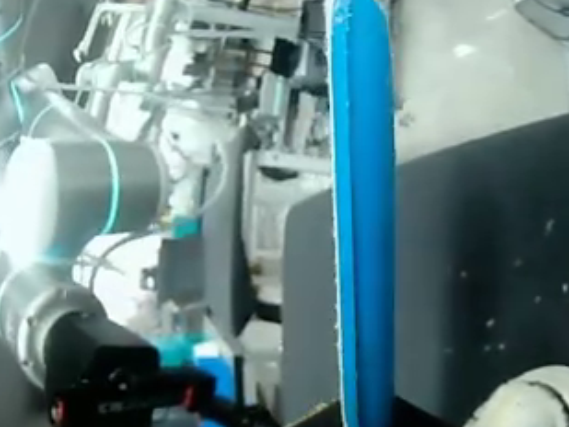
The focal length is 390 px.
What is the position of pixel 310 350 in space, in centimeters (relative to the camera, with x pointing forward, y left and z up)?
(54.1, -3.4, -19.8)

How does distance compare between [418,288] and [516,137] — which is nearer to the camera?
[516,137]

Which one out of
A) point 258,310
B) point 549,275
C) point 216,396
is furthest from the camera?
point 258,310

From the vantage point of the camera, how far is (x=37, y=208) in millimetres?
289

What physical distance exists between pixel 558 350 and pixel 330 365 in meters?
0.33

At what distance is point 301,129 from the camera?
3.03m

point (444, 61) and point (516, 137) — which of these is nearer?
point (516, 137)

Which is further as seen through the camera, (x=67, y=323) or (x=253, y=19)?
(x=253, y=19)

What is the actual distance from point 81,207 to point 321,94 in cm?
220.7

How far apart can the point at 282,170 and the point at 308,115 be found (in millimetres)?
1598

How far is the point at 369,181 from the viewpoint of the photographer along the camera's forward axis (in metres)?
0.07

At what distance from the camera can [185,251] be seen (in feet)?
7.33

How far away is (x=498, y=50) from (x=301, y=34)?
996 millimetres

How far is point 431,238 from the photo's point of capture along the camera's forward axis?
1.005ft

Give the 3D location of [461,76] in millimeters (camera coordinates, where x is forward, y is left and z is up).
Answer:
(1317, -643, 547)

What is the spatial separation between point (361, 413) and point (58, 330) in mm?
248

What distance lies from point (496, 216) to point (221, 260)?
50.89 inches

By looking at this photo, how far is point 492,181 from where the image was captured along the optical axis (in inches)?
9.71

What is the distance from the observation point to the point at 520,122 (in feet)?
3.36

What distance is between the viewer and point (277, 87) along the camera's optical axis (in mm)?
3160

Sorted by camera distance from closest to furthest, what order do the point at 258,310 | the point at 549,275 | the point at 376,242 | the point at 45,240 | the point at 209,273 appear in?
the point at 376,242, the point at 549,275, the point at 45,240, the point at 258,310, the point at 209,273

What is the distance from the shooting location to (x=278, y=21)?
1896 millimetres

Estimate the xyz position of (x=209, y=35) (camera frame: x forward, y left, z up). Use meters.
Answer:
(1.926, 0.444, 0.953)
